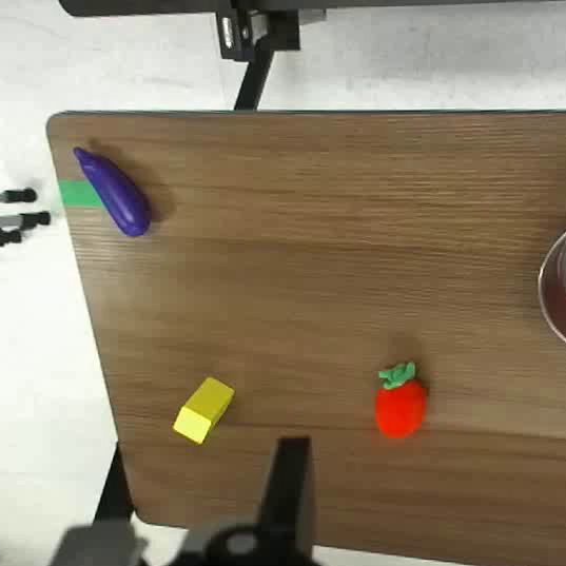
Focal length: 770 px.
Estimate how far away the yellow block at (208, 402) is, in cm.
73.6
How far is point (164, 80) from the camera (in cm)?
132.7
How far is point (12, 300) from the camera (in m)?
1.65
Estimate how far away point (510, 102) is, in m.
1.22
